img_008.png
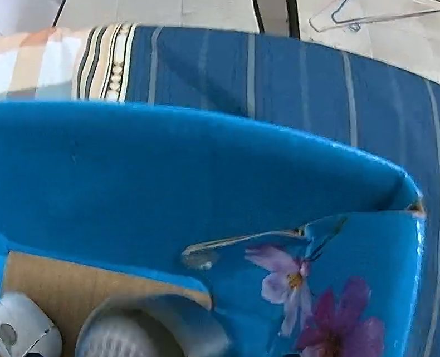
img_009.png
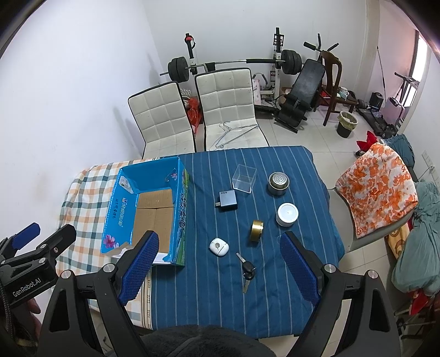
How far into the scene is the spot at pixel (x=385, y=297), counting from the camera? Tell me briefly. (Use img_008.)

About 8.6 cm from the camera.

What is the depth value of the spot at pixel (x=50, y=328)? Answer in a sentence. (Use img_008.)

The camera is 17.1 cm from the spot at pixel (x=50, y=328).

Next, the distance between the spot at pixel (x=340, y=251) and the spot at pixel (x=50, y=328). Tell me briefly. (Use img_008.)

Around 16.6 cm, point to point.

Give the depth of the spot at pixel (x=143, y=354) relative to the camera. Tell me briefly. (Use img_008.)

Maybe 12.1 cm.

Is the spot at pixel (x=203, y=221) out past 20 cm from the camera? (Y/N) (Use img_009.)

Y

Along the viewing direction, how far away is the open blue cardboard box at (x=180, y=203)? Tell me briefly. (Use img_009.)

48.7 cm or so.

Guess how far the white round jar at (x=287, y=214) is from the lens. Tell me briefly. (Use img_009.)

Roughly 47.9 cm from the viewpoint.

